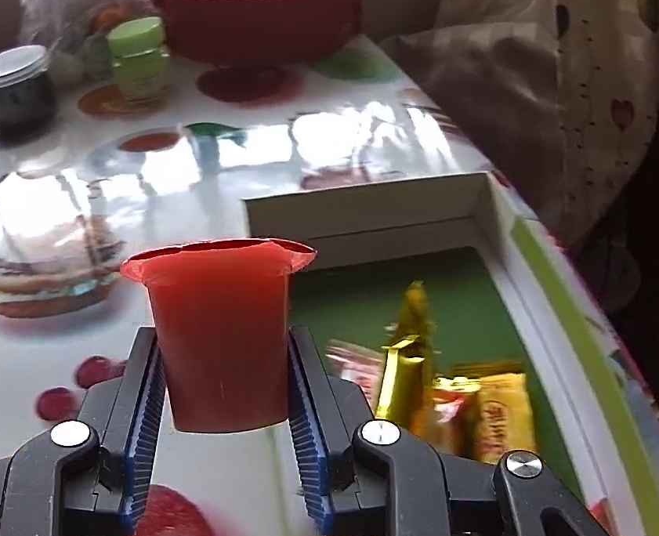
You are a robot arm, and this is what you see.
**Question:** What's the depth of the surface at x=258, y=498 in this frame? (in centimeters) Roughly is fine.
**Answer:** 18 centimeters

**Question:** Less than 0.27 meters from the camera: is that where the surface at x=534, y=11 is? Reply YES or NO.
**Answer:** NO

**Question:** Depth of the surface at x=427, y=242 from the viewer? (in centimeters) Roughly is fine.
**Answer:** 28 centimeters

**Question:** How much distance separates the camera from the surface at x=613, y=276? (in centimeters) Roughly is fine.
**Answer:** 69 centimeters

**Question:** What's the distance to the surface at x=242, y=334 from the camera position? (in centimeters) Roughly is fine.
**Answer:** 10 centimeters

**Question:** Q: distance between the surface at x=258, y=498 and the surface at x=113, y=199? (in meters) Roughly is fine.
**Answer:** 0.22 meters

